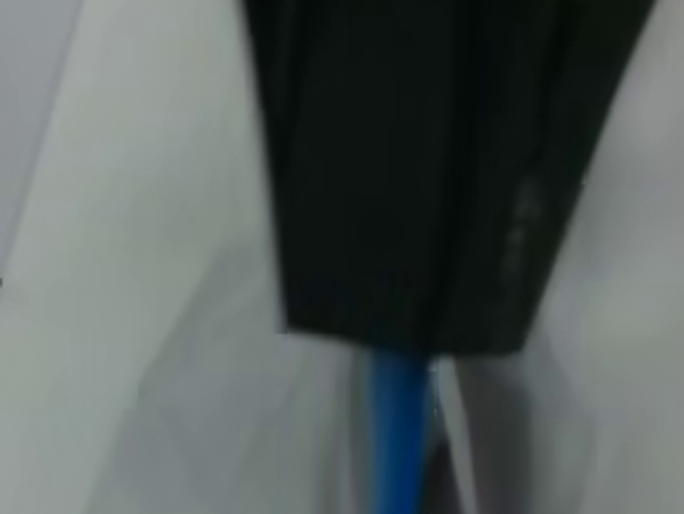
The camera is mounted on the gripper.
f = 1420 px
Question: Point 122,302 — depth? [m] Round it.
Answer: ~0.50 meters.

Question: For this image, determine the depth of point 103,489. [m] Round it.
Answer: ~0.47 meters.

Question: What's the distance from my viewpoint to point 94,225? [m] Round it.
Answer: ~0.53 meters.

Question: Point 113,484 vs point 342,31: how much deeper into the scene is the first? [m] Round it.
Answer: ~0.31 meters.

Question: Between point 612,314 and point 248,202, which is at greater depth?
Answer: Point 248,202.

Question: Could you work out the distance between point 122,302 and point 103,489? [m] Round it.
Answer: ~0.07 meters.

